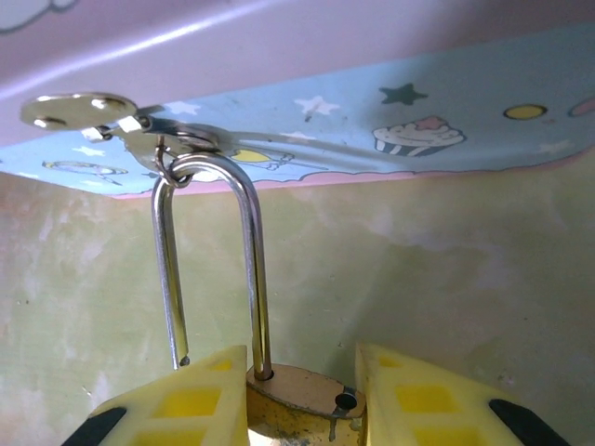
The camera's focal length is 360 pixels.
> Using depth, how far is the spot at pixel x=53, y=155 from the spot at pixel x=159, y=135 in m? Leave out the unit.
0.037
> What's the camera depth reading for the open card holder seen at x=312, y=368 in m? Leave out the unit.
not in this picture
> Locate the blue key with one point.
not in the image
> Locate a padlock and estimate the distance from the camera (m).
x=290, y=395, 0.079 m
